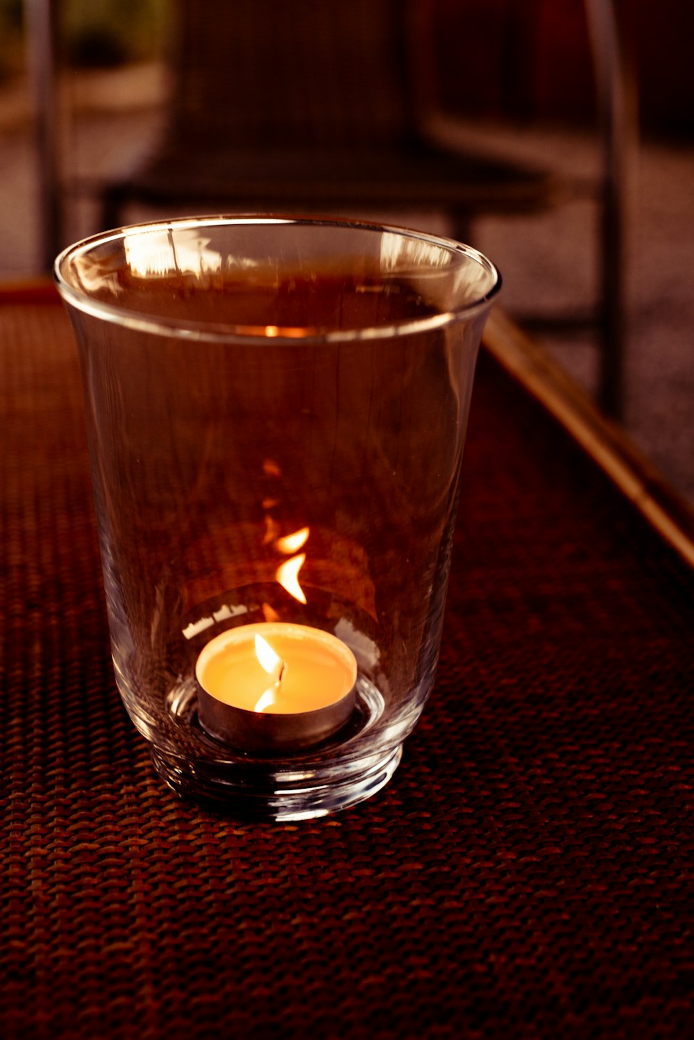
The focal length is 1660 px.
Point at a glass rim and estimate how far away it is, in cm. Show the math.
Location: (261, 332)
Edge pixels: (56, 282), (499, 288)
Apparent size = sqrt((499 - 56)^2 + (288 - 282)^2) = 443 px
Real size ≈ 10.1 cm
Depth = focal length * real size / apparent size = 1660 * 10.1 / 443 = 37.8 cm
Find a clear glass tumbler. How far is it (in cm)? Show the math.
Location: (275, 491)
Edge pixels: (275, 221), (280, 816)
Apparent size = sqrt((280 - 275)^2 + (816 - 221)^2) = 595 px
Real size ≈ 15.4 cm
Depth = focal length * real size / apparent size = 1660 * 15.4 / 595 = 43.0 cm
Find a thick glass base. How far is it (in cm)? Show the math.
Location: (277, 785)
Edge pixels: (159, 775), (384, 785)
Apparent size = sqrt((384 - 159)^2 + (785 - 775)^2) = 225 px
Real size ≈ 5.8 cm
Depth = focal length * real size / apparent size = 1660 * 5.8 / 225 = 42.8 cm
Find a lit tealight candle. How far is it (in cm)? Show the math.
Location: (274, 685)
Edge pixels: (198, 691), (355, 681)
Apparent size = sqrt((355 - 198)^2 + (691 - 681)^2) = 157 px
Real size ≈ 4.2 cm
Depth = focal length * real size / apparent size = 1660 * 4.2 / 157 = 44.4 cm
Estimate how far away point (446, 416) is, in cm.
41.3
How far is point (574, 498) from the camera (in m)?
0.612
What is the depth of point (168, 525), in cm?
42.3
